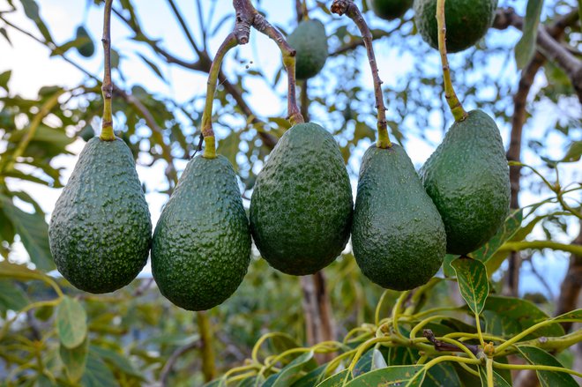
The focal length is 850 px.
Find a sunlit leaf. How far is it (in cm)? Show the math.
Pixel: (472, 282)
Edge pixels: (464, 257), (481, 311)
Size in the image = sqrt((481 - 464)**2 + (311 - 257)**2) = 57 px
True size ~ 4.0 cm
Depth = focal length * true size / size in the image = 850 * 4.0 / 57 = 59.6 cm
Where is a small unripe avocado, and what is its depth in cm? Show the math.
Pixel: (201, 236)
Edge pixels: (192, 308), (213, 159)
Size in the image = sqrt((213 - 192)**2 + (308 - 159)**2) = 150 px
True size ~ 9.8 cm
Depth = focal length * true size / size in the image = 850 * 9.8 / 150 = 55.5 cm
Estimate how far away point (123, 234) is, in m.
0.55
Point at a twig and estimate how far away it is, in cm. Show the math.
Pixel: (287, 63)
Edge pixels: (255, 10), (302, 122)
Size in the image = sqrt((302 - 255)**2 + (122 - 10)**2) = 121 px
True size ~ 8.0 cm
Depth = focal length * true size / size in the image = 850 * 8.0 / 121 = 56.2 cm
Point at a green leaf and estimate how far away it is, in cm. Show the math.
Pixel: (516, 317)
Edge pixels: (484, 309), (563, 330)
Size in the image = sqrt((563 - 484)**2 + (330 - 309)**2) = 82 px
True size ~ 6.6 cm
Depth = focal length * true size / size in the image = 850 * 6.6 / 82 = 68.4 cm
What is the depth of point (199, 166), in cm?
57.8
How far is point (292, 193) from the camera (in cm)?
54.1
